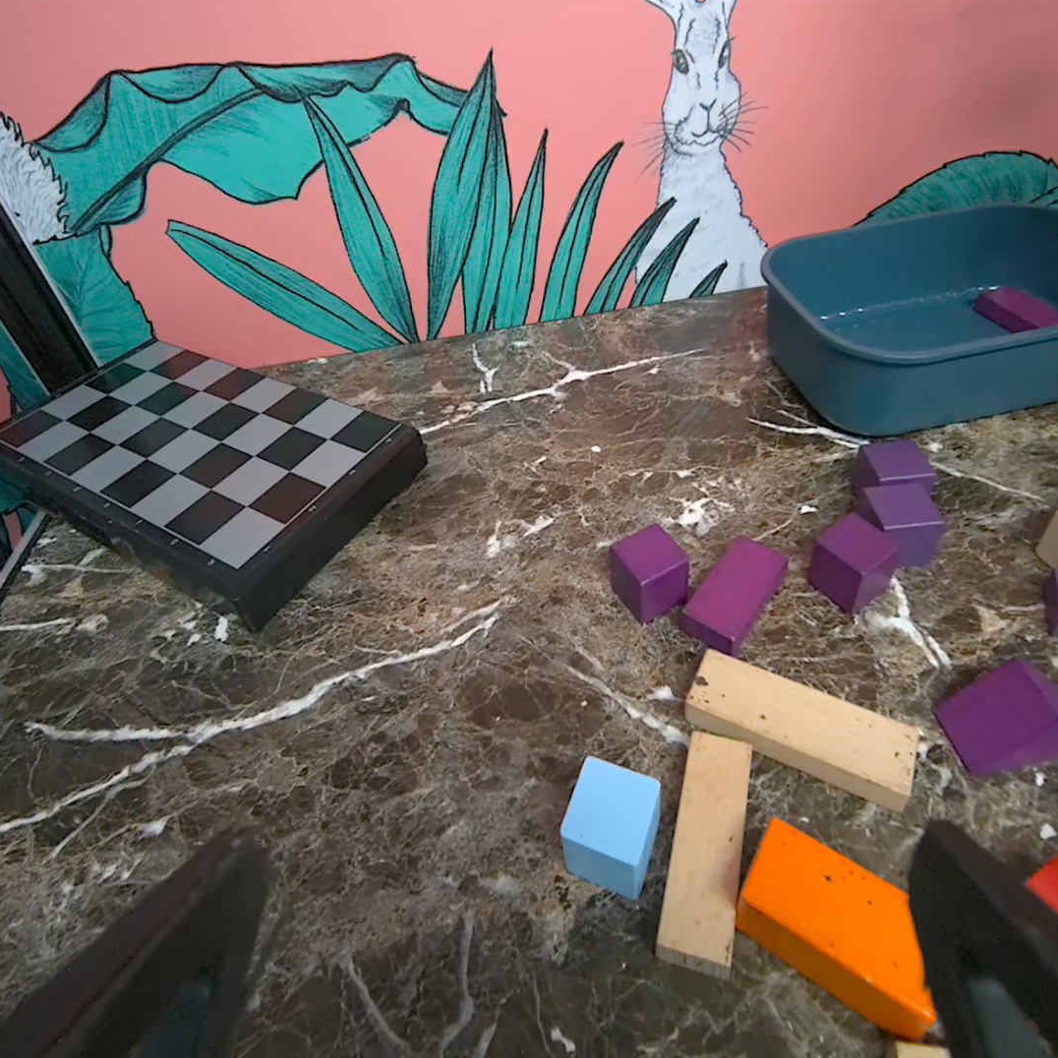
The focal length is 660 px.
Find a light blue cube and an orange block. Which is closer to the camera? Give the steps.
Light blue cube: pixel (610, 829), depth ≈ 23.0 cm
Orange block: pixel (819, 911), depth ≈ 20.8 cm
Depths: 20.8 < 23.0
Answer: orange block
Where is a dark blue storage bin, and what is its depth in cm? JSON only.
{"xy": [871, 296], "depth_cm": 51.7}
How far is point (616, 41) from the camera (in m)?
0.491
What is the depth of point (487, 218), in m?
0.545
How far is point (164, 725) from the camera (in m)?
0.308
